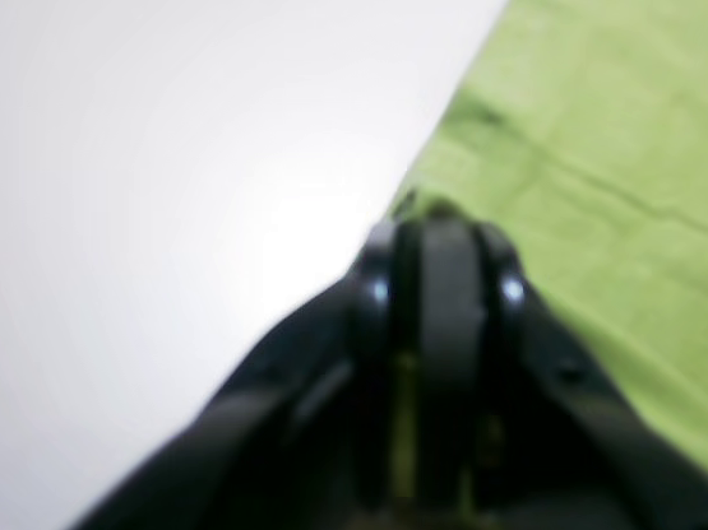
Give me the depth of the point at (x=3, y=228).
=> around 20.9 cm
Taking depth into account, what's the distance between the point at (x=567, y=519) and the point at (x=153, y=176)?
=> around 17.8 cm
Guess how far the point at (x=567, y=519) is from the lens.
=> around 7.5 cm
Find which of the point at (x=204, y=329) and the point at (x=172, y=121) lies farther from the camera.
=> the point at (x=172, y=121)
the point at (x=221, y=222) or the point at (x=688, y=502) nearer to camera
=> the point at (x=688, y=502)
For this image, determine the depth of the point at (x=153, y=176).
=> around 22.2 cm
